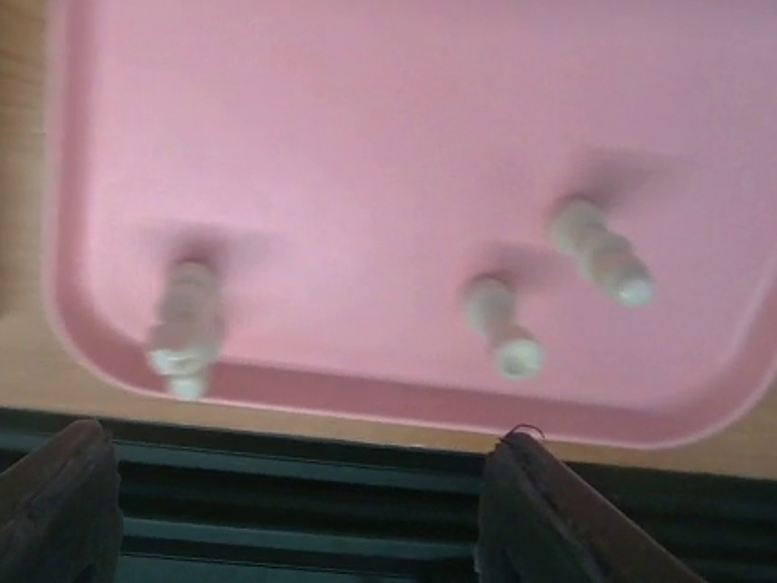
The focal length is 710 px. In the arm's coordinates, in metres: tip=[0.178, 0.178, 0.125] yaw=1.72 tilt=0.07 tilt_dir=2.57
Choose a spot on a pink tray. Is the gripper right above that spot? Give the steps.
Pink tray: pixel (367, 20)
Spot straight below the gripper: (291, 184)
Gap right in the image ~ 0.019 m
Gap up in the image ~ 0.045 m
Image right, in the arm's axes = (cos(yaw), sin(yaw)) = (cos(1.72), sin(1.72)) = (-0.149, 0.989)
Image up, in the arm's axes = (-sin(yaw), cos(yaw)) = (-0.989, -0.149)
Move = gap right * image right + gap up * image up = 0.019 * (-0.149, 0.989) + 0.045 * (-0.989, -0.149) = (-0.047, 0.012) m
New position = tip + move = (0.178, 0.178) + (-0.047, 0.012) = (0.131, 0.190) m
Length of the move = sqrt((-0.047)**2 + 0.012**2) = 0.049 m
Lined up (within 0.02 m)? 0.049 >= 0.02, so no
